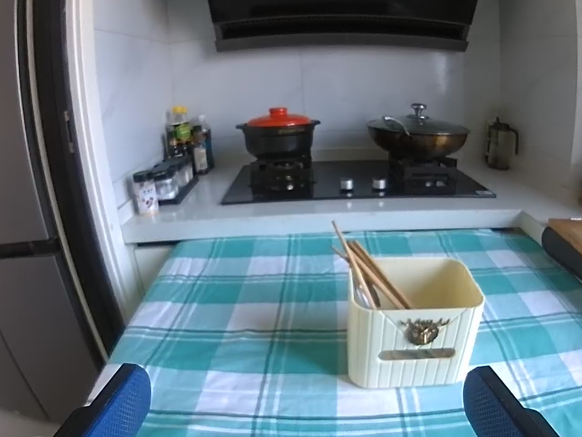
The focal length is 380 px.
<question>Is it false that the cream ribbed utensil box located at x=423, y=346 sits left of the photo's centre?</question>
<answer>Yes</answer>
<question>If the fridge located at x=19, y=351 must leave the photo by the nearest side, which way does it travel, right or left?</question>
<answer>Left</answer>
